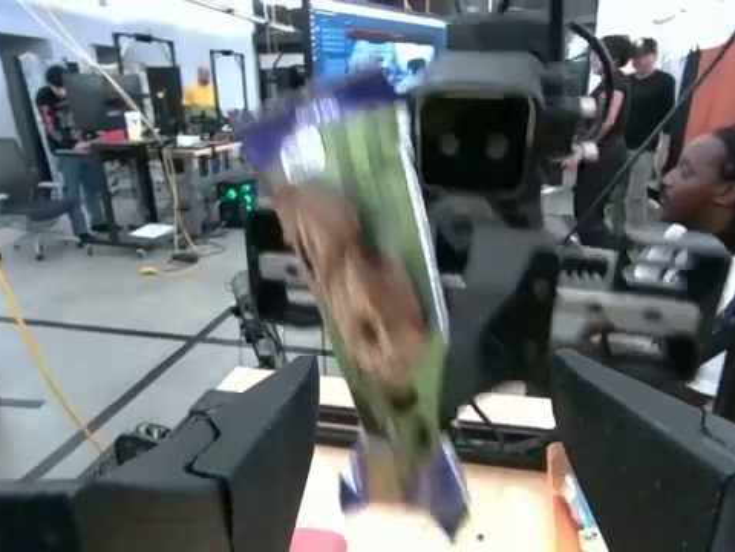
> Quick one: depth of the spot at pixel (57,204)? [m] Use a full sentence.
In camera coordinates, the spot at pixel (57,204) has a depth of 4.5 metres.
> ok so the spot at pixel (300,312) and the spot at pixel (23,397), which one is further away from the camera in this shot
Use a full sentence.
Of the spot at pixel (300,312) and the spot at pixel (23,397), the one farther from the camera is the spot at pixel (23,397).
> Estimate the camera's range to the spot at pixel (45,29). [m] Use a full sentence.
The distance from the camera to the spot at pixel (45,29) is 4.9 metres.
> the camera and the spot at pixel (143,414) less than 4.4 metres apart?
yes
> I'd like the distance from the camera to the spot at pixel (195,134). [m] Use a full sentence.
The depth of the spot at pixel (195,134) is 5.1 metres.
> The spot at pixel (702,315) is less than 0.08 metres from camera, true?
no
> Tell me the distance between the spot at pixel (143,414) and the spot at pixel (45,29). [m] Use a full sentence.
The spot at pixel (143,414) and the spot at pixel (45,29) are 4.5 metres apart.
